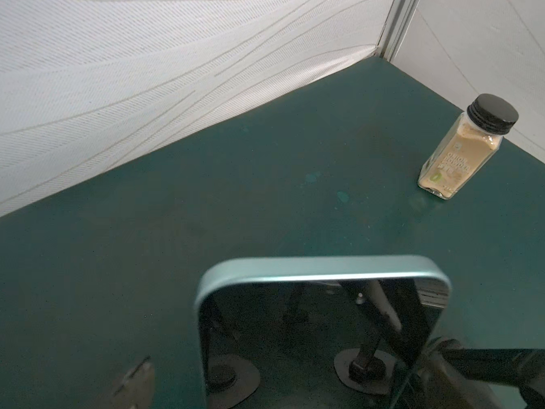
Estimate the gripper-frame move that brings the fingertips to the spice bottle. In mm, please. Tell me briefly.
It needs 189 millimetres right, 16 millimetres up and 220 millimetres forward.

